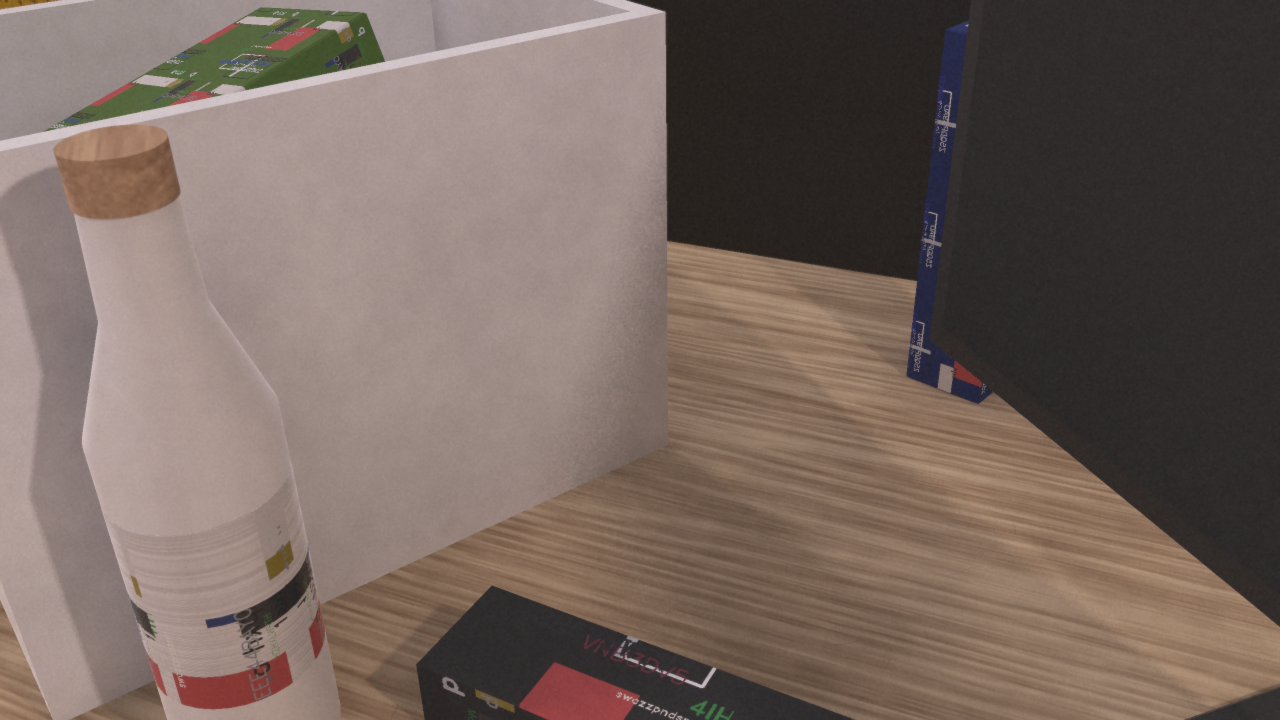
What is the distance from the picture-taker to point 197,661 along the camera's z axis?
1.268 ft

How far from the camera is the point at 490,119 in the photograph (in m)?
0.459

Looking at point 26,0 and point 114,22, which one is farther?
point 26,0

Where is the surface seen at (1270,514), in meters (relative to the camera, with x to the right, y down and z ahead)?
(0.198, 0.048, 0.366)

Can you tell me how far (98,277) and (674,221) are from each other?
839mm

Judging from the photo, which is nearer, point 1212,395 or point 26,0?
point 1212,395

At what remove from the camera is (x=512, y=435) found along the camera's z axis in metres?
0.532

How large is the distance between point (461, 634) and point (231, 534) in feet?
0.341

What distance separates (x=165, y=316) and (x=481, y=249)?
0.528 feet

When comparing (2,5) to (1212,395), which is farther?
(2,5)

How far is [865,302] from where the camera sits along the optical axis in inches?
28.93

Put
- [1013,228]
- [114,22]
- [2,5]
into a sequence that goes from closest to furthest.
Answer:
1. [1013,228]
2. [114,22]
3. [2,5]

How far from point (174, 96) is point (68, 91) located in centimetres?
11.9

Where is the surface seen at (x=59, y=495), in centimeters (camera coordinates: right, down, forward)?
(-20.4, 4.8, 41.0)

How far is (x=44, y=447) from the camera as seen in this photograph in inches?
15.74

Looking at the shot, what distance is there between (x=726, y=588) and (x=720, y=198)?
2.158 ft

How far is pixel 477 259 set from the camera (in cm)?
48.1

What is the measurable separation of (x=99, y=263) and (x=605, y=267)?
23.9 centimetres

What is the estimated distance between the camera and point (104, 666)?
1.469 feet

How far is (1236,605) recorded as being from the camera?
1.610ft

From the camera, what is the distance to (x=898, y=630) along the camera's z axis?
18.95 inches

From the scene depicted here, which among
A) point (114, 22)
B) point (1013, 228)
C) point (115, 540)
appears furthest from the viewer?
point (114, 22)

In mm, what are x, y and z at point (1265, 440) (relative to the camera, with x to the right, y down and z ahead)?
(194, 25, 362)
